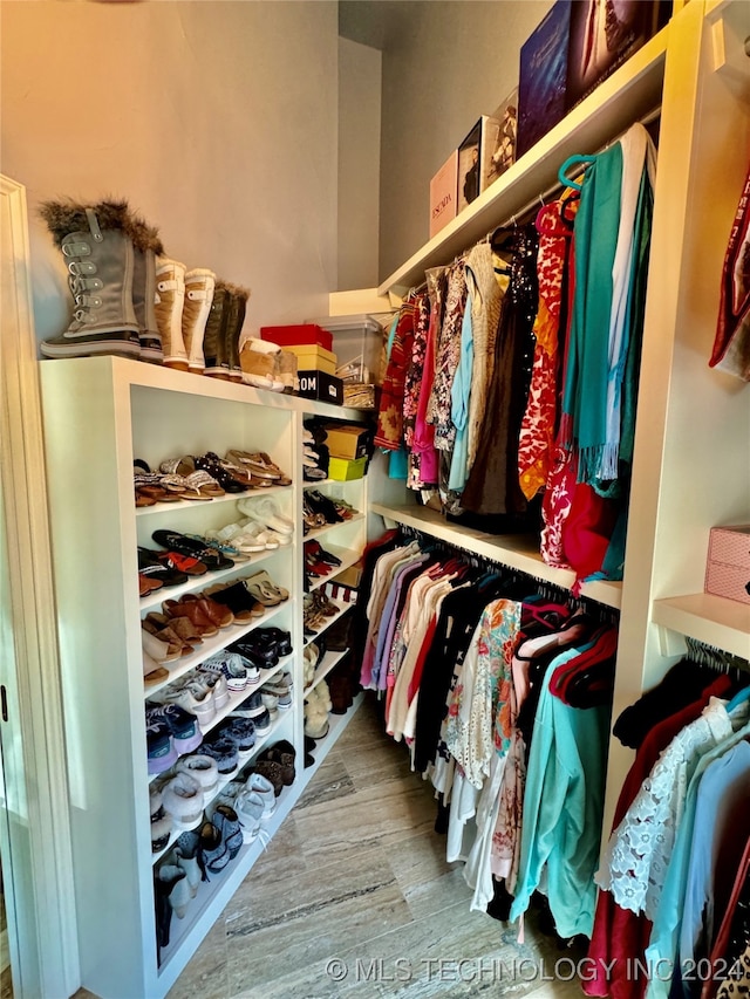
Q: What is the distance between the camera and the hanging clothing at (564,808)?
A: ~113.5 cm
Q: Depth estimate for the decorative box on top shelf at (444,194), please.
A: ~169.7 cm
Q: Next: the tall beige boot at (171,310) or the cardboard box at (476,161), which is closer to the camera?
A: the tall beige boot
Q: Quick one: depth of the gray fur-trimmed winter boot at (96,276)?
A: ~108.4 cm
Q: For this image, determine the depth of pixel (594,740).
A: ~114.3 cm
